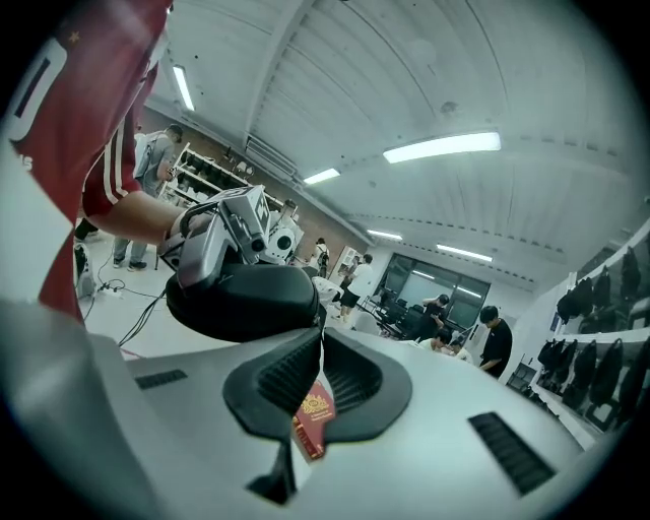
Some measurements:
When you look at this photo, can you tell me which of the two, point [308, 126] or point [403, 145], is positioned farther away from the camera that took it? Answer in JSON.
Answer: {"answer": "point [308, 126]"}
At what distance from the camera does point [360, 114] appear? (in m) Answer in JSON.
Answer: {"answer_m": 1.46}
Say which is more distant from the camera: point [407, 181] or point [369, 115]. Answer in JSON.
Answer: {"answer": "point [407, 181]"}
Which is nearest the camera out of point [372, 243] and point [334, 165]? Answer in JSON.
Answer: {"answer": "point [334, 165]"}
